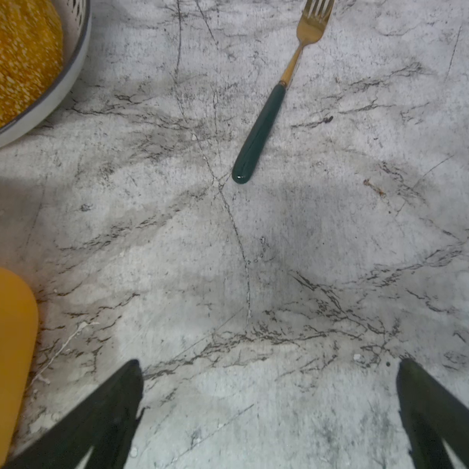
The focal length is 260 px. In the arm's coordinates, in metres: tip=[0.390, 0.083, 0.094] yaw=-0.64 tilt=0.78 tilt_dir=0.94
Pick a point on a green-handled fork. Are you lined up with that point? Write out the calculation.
Green-handled fork: at (261, 133)
Going straight down, the gripper lands at: (273, 353)
Offset right in the image ≈ -0.009 m
Offset up in the image ≈ 0.145 m
Image right, in the arm's axes = (cos(yaw), sin(yaw)) = (cos(-0.64), sin(-0.64)) = (0.802, -0.597)
Image up, in the arm's axes = (-sin(yaw), cos(yaw)) = (0.597, 0.802)
Move = offset right * image right + offset up * image up = -0.009 * (0.802, -0.597) + 0.145 * (0.597, 0.802) = (0.079, 0.122) m
Goal = tip + move = (0.390, 0.083) + (0.079, 0.122) = (0.469, 0.205) m
Distance to move = sqrt(0.079^2 + 0.122^2) = 0.145 m
Lined up (within 0.02 m)? 0.145 >= 0.02, so no
